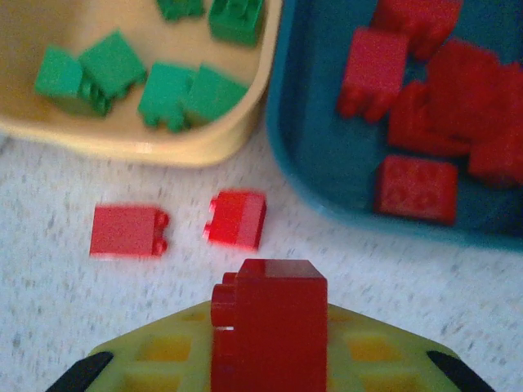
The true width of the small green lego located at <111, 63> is 0.032 m.
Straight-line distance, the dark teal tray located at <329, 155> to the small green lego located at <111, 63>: 0.151 m.
